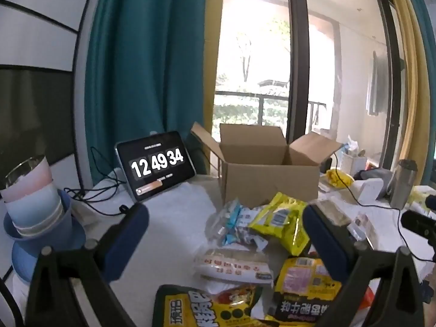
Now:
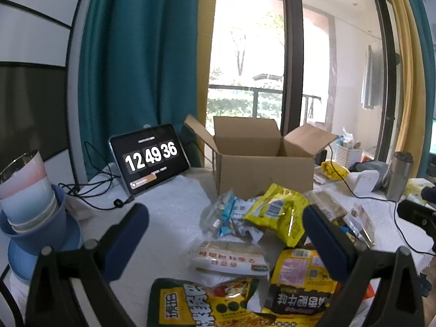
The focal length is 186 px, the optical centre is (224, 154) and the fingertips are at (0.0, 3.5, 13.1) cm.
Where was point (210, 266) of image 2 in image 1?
[215, 273]
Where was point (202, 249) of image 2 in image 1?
[207, 257]
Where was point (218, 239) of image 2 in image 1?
[223, 247]
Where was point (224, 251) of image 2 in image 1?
[229, 259]
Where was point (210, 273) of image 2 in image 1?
[214, 281]
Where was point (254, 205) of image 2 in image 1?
[259, 214]
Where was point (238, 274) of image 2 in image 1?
[243, 282]
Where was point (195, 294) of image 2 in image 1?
[199, 301]
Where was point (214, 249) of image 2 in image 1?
[219, 257]
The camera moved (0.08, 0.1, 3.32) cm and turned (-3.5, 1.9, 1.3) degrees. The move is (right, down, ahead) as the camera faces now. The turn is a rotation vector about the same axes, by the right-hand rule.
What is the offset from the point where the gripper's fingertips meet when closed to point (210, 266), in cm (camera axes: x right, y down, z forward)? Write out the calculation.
Match in image 1: (215, 273)
Lens distortion: too large to triangulate
Estimated depth ≈ 23.5 cm
Right of the camera ≈ -2.0 cm
Down from the camera ≈ 16.3 cm
Offset = (right, down, depth) − fingertips = (-2.0, 16.3, 23.5) − (0.0, 3.5, 13.1) = (-2.0, 12.8, 10.4) cm
Is that point where the fingertips would close? no
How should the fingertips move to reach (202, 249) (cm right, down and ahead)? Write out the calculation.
Match in image 1: (207, 257)
Lens distortion: too large to triangulate
Estimated depth ≈ 27.1 cm
Right of the camera ≈ -3.5 cm
Down from the camera ≈ 15.4 cm
Offset = (right, down, depth) − fingertips = (-3.5, 15.4, 27.1) − (0.0, 3.5, 13.1) = (-3.5, 11.9, 14.0) cm
Is that point where the fingertips would close? no
